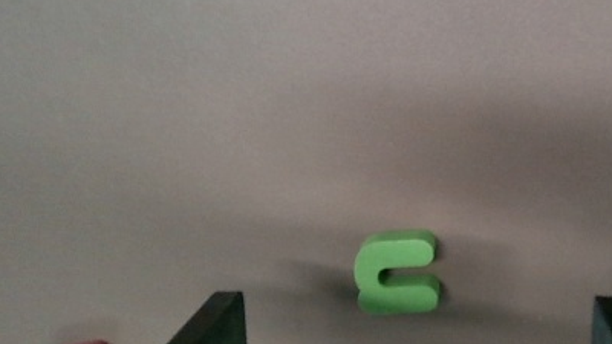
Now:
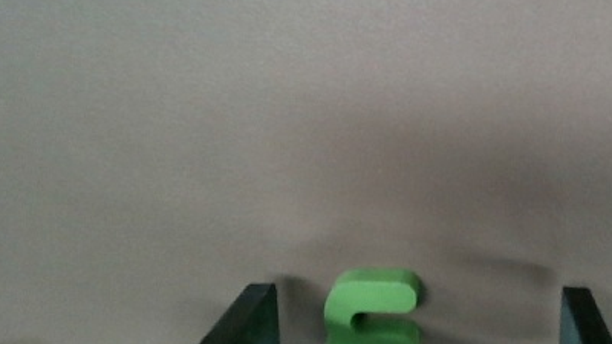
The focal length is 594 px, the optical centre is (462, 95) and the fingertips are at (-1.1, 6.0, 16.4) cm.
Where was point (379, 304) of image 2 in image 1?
[401, 261]
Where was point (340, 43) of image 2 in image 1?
[344, 35]
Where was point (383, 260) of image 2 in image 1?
[402, 222]
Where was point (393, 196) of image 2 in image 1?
[406, 166]
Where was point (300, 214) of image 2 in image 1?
[326, 189]
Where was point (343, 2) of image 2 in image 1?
out of view
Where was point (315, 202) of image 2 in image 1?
[338, 176]
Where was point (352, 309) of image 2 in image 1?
[378, 266]
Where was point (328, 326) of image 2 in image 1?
[358, 281]
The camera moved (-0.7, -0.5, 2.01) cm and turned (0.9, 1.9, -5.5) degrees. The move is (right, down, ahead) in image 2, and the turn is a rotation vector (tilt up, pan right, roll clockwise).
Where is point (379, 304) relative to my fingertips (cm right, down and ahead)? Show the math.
Match in image 1: (401, 261)
Lens distortion: small
Without the rotation = (401, 261) rotated by (-0.9, -1.9, 5.5) degrees = (364, 264)
Shift in y = 264 - 304 = -40 px
Pixels from centre = 264 - 95 = 169 px
Depth = (focal length * move down - pixels from centre * move ahead) / shift = (594 * (-0.5) - 169 * 2.01) / (-40) = (-297 - 339.69) / (-40) = -636.69 / (-40) = 15.9 cm
Right of the camera = (x - centre x) * depth / focal length = (379 - 462) * 15.9 / 594 = -2.2 cm
Down from the camera = (y - centre y) * depth / focal length = (304 - 95) * 15.9 / 594 = 5.6 cm
Offset = (right, down, depth) - fingertips = (-2.2, 5.6, 15.9) - (-1.1, 6.0, 16.4) = (-1.1, -0.4, -0.5) cm
Is that point where the fingertips would close? yes
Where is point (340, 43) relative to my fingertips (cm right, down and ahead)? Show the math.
Match in image 1: (344, 35)
Lens distortion: small
Without the rotation = (344, 35) rotated by (-0.9, -1.9, 5.5) degrees = (330, 32)
Shift in y = 32 - 43 = -11 px
Pixels from centre = 32 - 95 = -63 px
Depth = (focal length * move down - pixels from centre * move ahead) / shift = (594 * (-0.5) - (-63) * 2.01) / (-11) = (-297 - (-126.63)) / (-11) = -170.37 / (-11) = 15.5 cm
Right of the camera = (x - centre x) * depth / focal length = (340 - 462) * 15.5 / 594 = -3.2 cm
Down from the camera = (y - centre y) * depth / focal length = (43 - 95) * 15.5 / 594 = -1.4 cm
Offset = (right, down, depth) - fingertips = (-3.2, -1.4, 15.5) - (-1.1, 6.0, 16.4) = (-2.1, -7.4, -0.9) cm
Is that point where the fingertips would close? no
